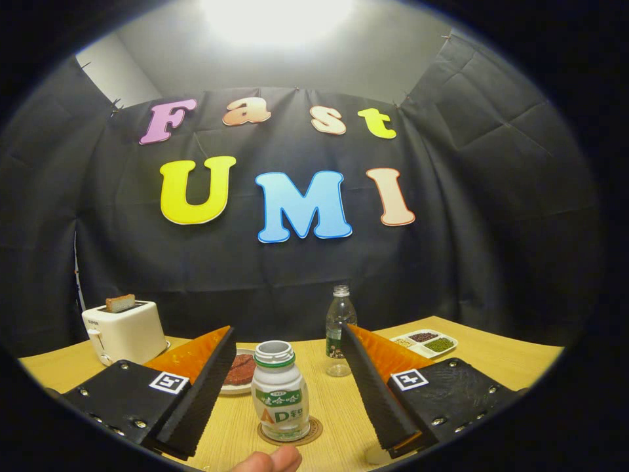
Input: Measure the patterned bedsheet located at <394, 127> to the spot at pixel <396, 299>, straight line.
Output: no patterned bedsheet visible
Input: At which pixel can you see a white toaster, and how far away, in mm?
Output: <125, 333>, 243 millimetres
